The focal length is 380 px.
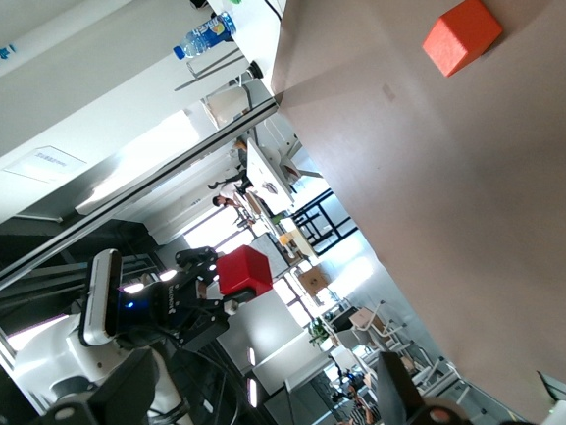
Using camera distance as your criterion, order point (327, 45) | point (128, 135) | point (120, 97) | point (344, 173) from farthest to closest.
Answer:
point (128, 135)
point (120, 97)
point (344, 173)
point (327, 45)

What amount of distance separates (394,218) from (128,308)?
0.705 m

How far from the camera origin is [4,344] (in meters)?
1.240

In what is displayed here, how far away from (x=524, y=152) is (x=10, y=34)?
2774 mm

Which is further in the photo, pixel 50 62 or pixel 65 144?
pixel 65 144

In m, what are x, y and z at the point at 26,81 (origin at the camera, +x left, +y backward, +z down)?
(1.556, -2.359, -0.793)

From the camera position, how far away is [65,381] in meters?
0.457

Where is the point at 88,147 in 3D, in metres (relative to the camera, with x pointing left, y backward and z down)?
(1.462, -2.905, -0.487)

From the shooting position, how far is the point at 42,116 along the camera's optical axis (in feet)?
7.927

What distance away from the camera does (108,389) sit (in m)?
0.119

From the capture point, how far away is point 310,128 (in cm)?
116.5

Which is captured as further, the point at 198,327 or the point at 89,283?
the point at 89,283

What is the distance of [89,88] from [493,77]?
2.577 m

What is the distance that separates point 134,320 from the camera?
1.521 ft

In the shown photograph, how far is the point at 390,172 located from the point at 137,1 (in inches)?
91.20

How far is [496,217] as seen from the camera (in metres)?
0.579

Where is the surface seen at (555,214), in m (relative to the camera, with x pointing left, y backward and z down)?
(-0.345, -0.466, 0.002)

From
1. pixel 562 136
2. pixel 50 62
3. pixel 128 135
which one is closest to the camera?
pixel 562 136

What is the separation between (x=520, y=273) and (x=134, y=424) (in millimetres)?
652

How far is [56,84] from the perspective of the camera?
2.402m

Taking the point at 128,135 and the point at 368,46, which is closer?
the point at 368,46

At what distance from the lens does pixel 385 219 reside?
1.044 metres

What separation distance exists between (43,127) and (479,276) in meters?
2.624
